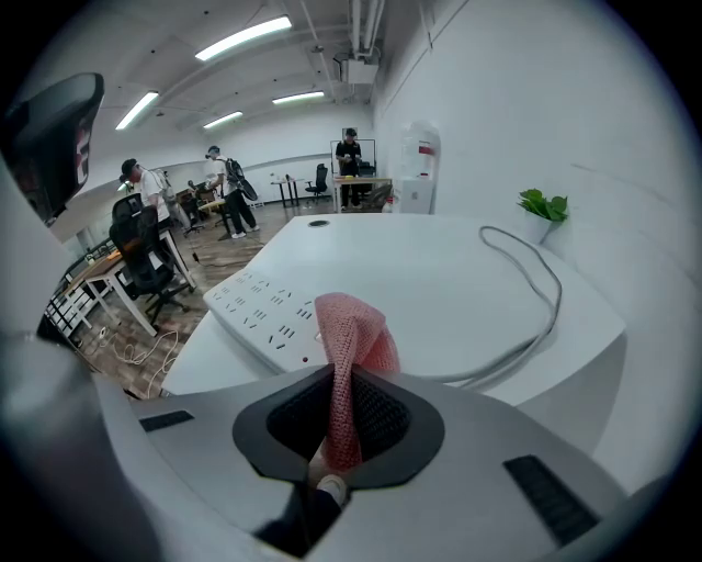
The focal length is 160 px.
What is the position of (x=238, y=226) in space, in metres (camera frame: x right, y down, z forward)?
(-2.070, -1.092, 2.749)

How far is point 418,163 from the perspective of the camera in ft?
3.808

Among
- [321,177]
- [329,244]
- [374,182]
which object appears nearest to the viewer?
[329,244]

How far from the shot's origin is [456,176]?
90.0 centimetres

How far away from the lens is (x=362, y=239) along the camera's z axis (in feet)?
1.288

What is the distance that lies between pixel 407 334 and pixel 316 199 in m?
5.663

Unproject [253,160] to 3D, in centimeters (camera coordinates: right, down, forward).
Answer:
(-296.7, -391.2, 416.0)

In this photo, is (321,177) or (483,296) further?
(321,177)

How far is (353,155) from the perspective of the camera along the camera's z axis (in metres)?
2.780

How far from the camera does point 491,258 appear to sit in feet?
1.014

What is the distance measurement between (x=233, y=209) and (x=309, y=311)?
11.360ft

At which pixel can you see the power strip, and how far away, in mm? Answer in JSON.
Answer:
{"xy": [268, 312], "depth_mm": 171}

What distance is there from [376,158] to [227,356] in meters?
5.123

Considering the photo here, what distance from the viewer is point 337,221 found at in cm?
52.0

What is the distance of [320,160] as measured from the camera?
443.9cm

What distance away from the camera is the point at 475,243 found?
0.371 m

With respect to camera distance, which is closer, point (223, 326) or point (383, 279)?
point (223, 326)

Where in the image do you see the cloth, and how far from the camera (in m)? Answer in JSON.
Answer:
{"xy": [352, 340], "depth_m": 0.107}

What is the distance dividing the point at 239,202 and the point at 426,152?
3.095m
